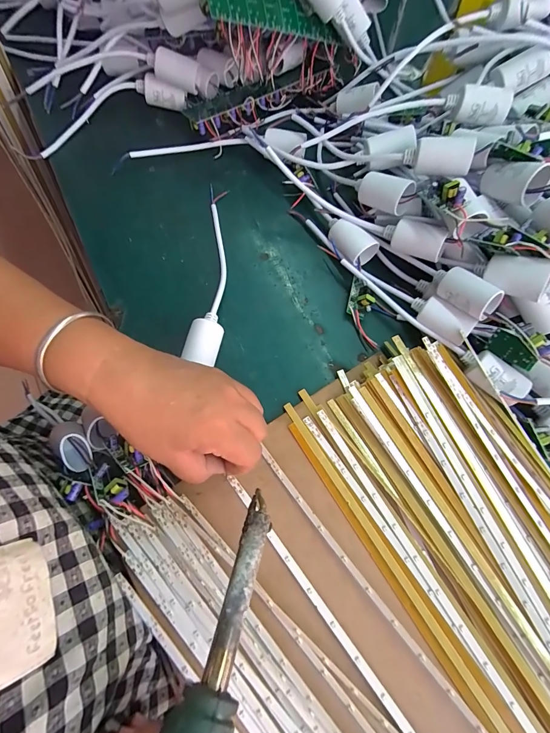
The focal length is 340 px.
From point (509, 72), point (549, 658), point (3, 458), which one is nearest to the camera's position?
point (3, 458)

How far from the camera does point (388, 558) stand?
0.254 metres

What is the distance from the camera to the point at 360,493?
0.871ft

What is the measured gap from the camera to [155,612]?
235mm

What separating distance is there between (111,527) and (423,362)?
0.892 feet

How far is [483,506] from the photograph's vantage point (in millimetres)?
248

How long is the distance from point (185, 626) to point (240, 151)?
44.1 centimetres

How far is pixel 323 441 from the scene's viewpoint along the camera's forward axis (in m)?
0.279

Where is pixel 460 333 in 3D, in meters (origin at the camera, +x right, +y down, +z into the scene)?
(0.153, -0.027, 0.281)

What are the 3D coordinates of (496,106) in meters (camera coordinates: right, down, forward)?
(0.193, -0.226, 0.296)

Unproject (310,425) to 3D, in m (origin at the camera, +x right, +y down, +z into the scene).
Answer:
(0.030, 0.049, 0.284)

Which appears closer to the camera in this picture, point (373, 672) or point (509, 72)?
point (373, 672)

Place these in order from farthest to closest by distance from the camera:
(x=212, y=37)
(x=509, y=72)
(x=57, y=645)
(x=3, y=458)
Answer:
1. (x=212, y=37)
2. (x=509, y=72)
3. (x=3, y=458)
4. (x=57, y=645)

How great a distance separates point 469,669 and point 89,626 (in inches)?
9.63

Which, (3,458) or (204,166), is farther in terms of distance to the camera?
(204,166)

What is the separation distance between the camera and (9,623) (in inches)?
6.19

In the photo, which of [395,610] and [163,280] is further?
[163,280]

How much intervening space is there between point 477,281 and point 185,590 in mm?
318

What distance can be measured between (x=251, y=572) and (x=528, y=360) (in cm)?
25.7

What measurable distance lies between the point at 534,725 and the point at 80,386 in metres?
0.364

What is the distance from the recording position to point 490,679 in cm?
22.8

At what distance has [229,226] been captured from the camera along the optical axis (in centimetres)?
35.2

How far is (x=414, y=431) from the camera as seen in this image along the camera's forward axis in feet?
0.885
